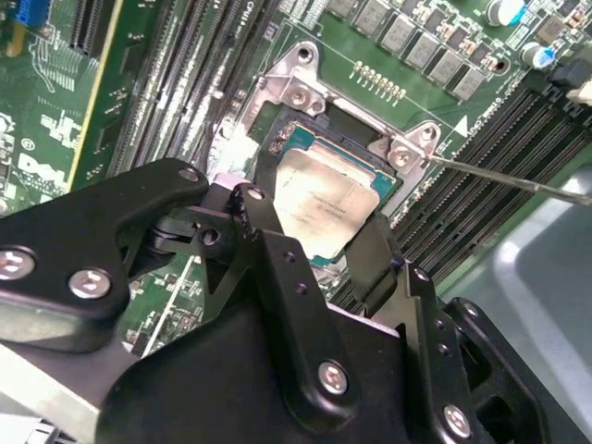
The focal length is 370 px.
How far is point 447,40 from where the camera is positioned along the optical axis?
125 millimetres

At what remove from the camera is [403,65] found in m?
0.13

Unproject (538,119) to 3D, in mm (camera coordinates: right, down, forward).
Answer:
(92, -37, 136)

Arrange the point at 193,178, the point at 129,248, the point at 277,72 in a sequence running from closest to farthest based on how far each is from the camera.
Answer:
the point at 129,248, the point at 193,178, the point at 277,72

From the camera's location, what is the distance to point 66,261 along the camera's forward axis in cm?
6.4

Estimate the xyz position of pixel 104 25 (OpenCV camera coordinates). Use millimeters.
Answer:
(-64, -66, 123)

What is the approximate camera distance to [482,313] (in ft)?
0.38

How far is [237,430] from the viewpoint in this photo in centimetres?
5.6

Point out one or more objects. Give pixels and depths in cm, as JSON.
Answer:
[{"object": "thin metal lever", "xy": [507, 178], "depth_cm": 10.5}, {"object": "cpu", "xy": [325, 203], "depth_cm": 14.9}]

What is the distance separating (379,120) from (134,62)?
90 millimetres

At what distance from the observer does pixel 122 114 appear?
0.14 meters

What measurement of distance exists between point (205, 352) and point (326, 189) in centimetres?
9.3

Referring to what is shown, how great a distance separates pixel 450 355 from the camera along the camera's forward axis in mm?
87

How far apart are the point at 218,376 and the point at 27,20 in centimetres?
13.1

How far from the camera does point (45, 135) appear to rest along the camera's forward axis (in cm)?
15.0

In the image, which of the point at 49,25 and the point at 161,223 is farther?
the point at 49,25

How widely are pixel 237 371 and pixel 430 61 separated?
0.379ft

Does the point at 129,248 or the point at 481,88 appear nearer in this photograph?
the point at 129,248
